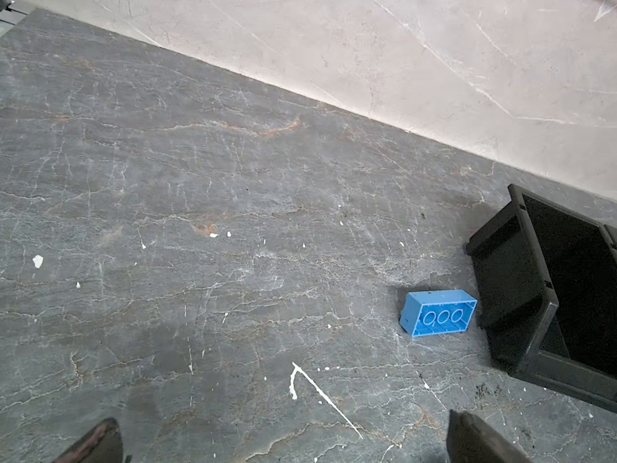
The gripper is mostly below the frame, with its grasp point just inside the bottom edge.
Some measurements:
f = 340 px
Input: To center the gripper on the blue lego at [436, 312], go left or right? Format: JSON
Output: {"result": "right"}
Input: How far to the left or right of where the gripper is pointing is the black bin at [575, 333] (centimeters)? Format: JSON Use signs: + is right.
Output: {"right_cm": 30.4}
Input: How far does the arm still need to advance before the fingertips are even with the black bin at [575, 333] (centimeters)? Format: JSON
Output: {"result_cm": 21.4}
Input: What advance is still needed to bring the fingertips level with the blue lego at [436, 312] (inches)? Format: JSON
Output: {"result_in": 7.1}
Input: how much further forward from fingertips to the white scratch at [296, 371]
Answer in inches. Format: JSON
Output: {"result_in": 5.1}
